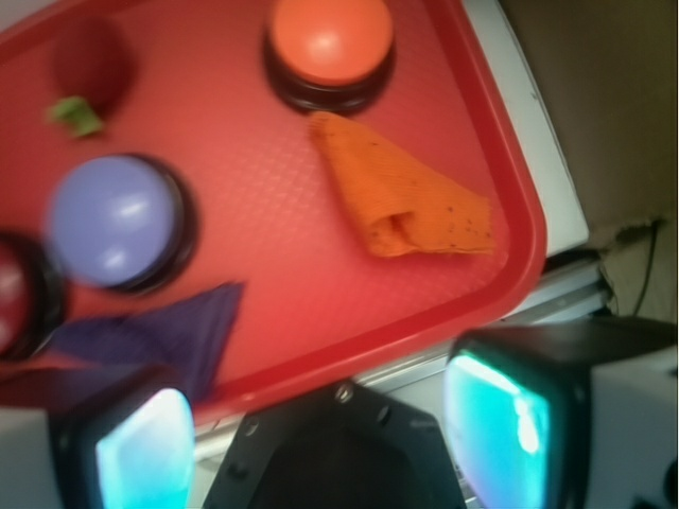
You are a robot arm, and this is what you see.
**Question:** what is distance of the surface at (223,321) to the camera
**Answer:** About 21.9 cm

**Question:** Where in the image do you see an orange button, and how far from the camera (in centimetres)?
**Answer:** (330,45), 20.1 cm

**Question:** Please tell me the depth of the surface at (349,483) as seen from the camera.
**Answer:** About 16.7 cm

